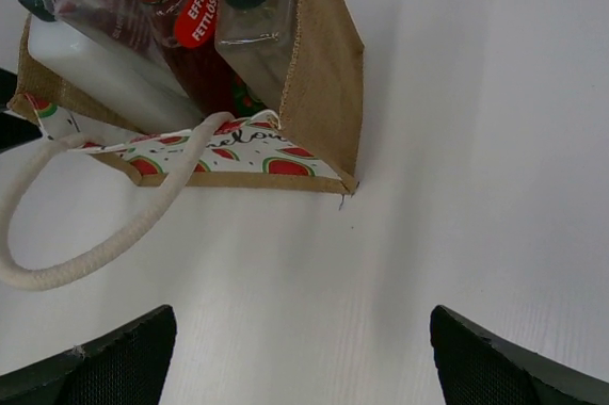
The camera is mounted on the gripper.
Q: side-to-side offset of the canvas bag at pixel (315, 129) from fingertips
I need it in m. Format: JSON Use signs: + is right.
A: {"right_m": 0.007}
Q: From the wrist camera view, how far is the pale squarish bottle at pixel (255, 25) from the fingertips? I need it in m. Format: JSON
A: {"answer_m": 0.162}
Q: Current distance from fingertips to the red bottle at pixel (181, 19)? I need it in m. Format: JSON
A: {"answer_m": 0.184}
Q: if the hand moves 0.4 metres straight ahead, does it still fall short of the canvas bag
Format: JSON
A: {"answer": false}
